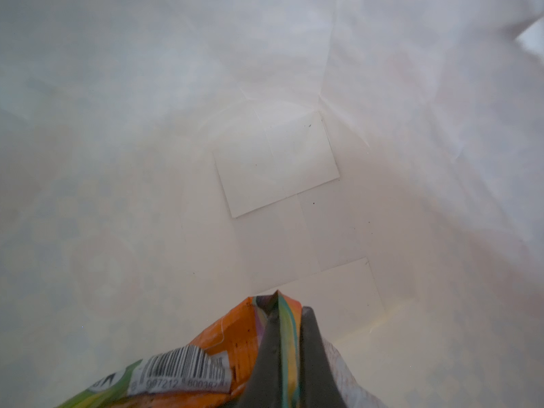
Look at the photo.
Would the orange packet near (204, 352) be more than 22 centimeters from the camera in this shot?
Nope
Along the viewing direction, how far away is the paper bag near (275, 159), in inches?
It's roughly 11.5 inches from the lens.
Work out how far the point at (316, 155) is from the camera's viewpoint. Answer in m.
Maybe 0.285 meters.
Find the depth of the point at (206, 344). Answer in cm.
9.7 centimeters or so.
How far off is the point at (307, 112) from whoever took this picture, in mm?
The point at (307, 112) sits about 287 millimeters away.
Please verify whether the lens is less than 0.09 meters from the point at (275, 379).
Yep
